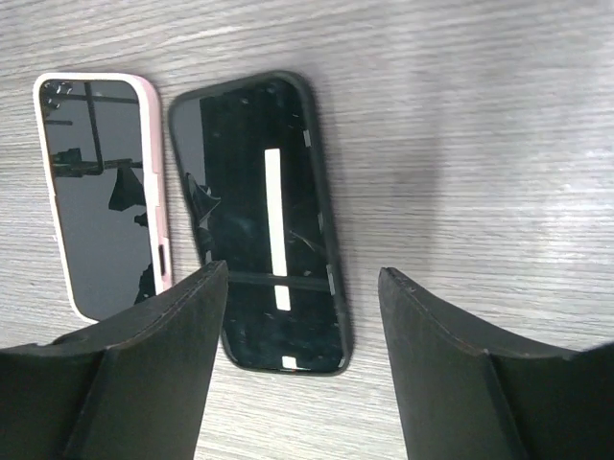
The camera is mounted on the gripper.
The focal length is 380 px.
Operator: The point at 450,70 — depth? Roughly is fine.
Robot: The camera is 0.15 metres from the point at 450,70.
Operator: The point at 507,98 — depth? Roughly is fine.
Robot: The camera is 0.14 metres from the point at 507,98.
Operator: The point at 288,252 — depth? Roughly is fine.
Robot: The camera is 0.18 metres from the point at 288,252.
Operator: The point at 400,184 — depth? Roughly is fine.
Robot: The camera is 0.17 metres from the point at 400,184.
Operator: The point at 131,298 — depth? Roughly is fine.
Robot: The camera is 0.22 metres from the point at 131,298.
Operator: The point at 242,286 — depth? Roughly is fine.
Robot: The camera is 0.20 metres from the point at 242,286.
